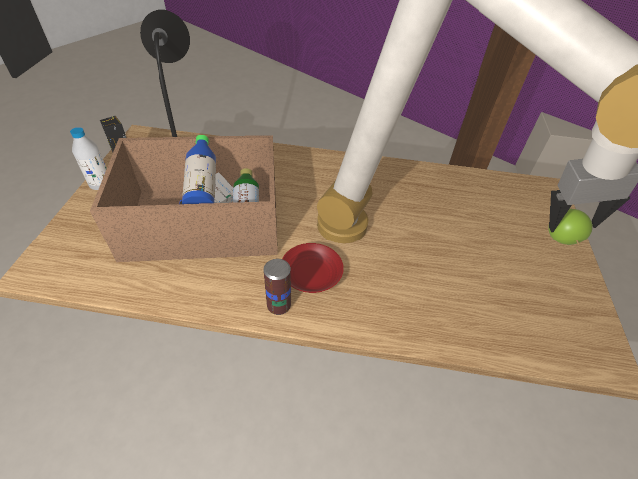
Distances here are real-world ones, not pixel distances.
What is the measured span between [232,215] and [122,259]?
0.302 m

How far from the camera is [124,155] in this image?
1024 mm

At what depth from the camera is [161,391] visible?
1.650 m

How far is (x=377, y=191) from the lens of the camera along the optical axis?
1186mm

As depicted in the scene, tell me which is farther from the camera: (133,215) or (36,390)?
(36,390)

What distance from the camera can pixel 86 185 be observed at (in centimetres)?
115.2

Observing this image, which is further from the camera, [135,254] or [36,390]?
[36,390]

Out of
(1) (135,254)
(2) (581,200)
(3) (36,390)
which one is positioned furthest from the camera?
(3) (36,390)

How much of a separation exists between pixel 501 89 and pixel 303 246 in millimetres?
1376

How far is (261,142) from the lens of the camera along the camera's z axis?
1057 mm

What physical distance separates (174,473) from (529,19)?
164.3 cm

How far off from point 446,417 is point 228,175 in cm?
125.7

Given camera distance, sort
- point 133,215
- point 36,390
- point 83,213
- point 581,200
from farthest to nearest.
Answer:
point 36,390
point 83,213
point 133,215
point 581,200

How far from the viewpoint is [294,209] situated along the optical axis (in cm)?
112.2

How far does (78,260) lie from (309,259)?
1.789ft

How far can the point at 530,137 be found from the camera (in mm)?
2575

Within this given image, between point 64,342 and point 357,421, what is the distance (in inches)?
50.51

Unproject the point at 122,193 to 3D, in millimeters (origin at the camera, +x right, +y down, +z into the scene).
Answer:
(-477, -112, 1000)

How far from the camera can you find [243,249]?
3.224 feet

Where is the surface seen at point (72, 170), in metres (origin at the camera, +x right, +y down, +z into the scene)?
(-1.520, -0.427, 2.542)

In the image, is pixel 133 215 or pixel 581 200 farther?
pixel 133 215

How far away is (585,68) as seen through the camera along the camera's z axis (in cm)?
53.6

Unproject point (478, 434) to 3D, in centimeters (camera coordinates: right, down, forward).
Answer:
(61.6, 75.0, 158.8)
